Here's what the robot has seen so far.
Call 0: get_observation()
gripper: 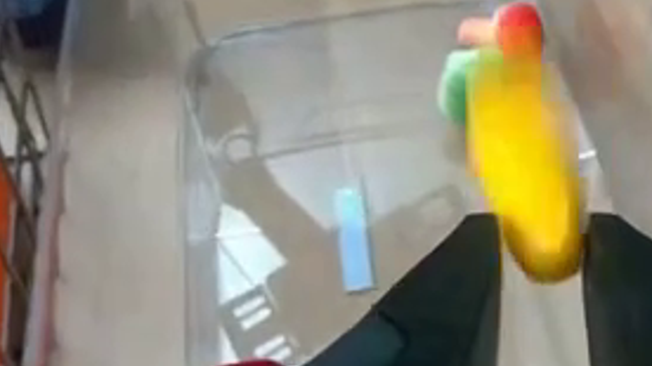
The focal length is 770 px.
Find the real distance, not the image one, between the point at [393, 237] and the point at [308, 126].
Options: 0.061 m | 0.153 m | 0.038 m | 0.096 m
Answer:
0.061 m
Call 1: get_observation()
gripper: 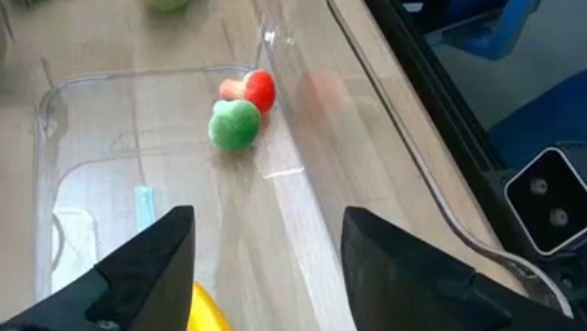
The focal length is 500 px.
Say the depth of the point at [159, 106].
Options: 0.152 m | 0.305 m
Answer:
0.305 m
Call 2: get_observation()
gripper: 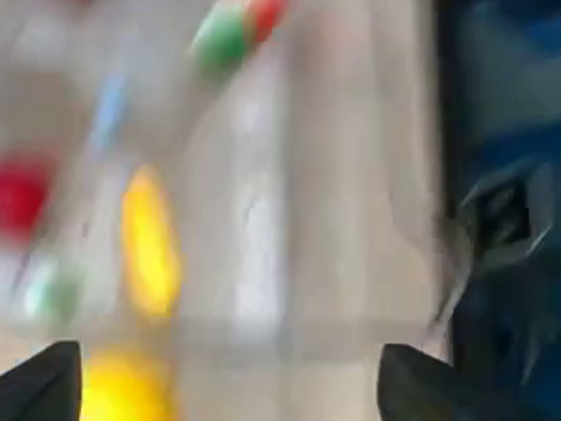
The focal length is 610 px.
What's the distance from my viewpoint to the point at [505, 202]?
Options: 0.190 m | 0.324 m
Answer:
0.324 m
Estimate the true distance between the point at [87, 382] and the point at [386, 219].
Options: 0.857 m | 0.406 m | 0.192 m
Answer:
0.192 m
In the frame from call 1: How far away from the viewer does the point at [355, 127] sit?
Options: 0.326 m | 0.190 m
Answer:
0.326 m
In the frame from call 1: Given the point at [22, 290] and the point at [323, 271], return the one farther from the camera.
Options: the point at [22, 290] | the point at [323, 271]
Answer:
the point at [323, 271]
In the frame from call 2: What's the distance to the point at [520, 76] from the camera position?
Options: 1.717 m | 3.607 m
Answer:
1.717 m
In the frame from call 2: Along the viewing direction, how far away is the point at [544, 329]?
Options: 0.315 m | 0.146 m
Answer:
0.315 m
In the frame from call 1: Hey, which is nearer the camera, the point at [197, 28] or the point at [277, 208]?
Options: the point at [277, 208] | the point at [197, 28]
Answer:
the point at [277, 208]
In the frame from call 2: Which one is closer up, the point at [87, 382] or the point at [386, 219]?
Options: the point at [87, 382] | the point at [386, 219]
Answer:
the point at [87, 382]
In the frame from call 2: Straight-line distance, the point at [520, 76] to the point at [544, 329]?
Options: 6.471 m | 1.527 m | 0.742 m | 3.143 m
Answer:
1.527 m
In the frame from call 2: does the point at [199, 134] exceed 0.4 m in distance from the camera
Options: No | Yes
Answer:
No
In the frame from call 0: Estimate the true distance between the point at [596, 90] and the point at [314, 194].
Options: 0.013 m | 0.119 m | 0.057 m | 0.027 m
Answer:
0.119 m
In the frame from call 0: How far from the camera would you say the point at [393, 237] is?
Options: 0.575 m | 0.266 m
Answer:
0.266 m
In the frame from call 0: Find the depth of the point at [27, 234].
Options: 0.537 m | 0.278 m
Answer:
0.278 m
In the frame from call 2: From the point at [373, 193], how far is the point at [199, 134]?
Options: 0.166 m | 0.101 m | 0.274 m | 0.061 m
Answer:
0.101 m
